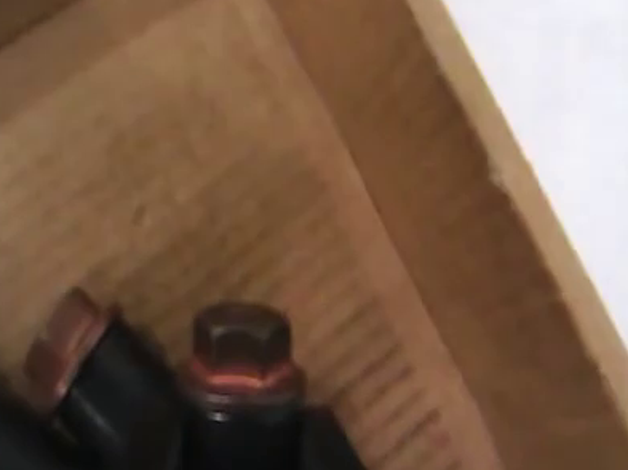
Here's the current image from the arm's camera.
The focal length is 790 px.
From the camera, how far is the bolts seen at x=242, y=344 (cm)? Depth: 10.3 cm.
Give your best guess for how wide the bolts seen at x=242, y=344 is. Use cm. 1.4 cm, roughly.
